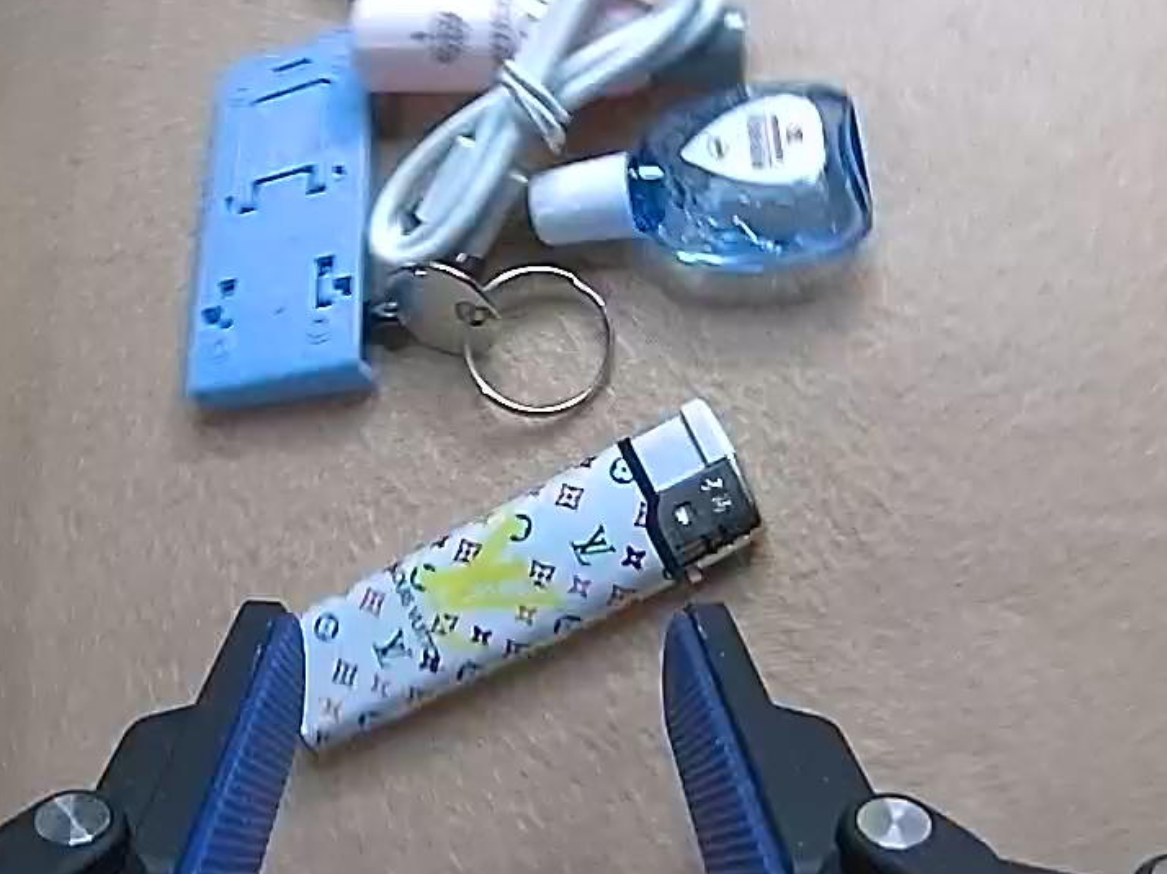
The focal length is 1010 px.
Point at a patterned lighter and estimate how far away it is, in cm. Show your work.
Position in the image: (634, 520)
Opposite edges: (479, 520), (545, 642)
Span in the image = √((545 - 479)² + (642 - 520)²) = 139 px
Physical span ≈ 2.1 cm
Distance from the camera = focal length × physical span / span in the image = 1010 × 2.1 / 139 = 15.3 cm
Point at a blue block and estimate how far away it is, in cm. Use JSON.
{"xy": [280, 270], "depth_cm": 18.3}
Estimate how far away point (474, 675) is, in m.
0.15
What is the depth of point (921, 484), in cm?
14.3
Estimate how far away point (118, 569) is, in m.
0.19
